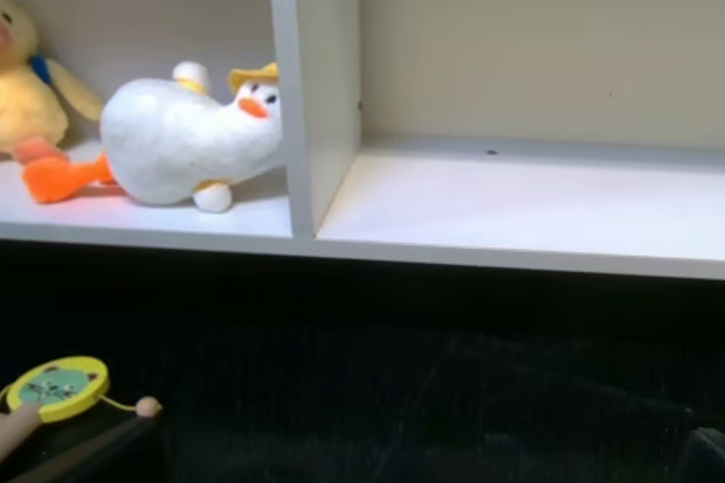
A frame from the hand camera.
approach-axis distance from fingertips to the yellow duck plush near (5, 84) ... 31.7 cm
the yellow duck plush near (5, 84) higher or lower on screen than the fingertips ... higher
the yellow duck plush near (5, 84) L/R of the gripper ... left
